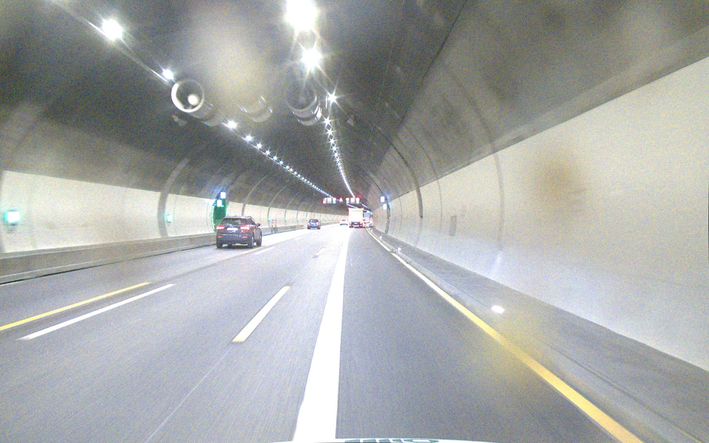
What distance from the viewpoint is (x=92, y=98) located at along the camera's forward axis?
77.9 feet

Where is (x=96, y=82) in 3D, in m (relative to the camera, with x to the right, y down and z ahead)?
(-10.13, -4.94, 22.88)

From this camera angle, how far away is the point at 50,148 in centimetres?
2383

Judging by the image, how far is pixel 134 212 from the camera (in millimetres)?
36065

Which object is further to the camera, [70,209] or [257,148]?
[257,148]

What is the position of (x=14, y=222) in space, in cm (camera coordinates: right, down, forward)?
(-1333, 18, 2297)

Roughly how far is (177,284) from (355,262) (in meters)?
8.33

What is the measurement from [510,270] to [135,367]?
898cm

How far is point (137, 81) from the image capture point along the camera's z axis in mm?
25155

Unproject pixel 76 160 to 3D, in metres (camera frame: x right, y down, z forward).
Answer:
(-12.68, -2.45, 26.66)

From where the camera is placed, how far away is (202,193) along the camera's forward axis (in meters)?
50.2

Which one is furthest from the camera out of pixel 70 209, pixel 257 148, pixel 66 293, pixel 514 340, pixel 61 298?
pixel 257 148

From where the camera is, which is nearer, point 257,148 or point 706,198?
point 706,198

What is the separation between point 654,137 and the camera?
7.39 metres

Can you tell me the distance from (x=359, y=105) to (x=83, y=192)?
13.9m

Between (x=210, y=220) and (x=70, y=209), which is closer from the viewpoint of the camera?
(x=70, y=209)

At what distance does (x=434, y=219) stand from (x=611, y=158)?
60.2 feet

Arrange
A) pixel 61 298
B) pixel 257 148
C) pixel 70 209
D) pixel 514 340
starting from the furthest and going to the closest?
pixel 257 148 > pixel 70 209 > pixel 61 298 > pixel 514 340

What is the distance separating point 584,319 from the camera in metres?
8.70

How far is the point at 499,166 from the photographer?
48.7 ft

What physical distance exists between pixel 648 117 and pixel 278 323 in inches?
232

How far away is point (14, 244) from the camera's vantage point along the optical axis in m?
22.9

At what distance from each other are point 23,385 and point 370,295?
7557 mm
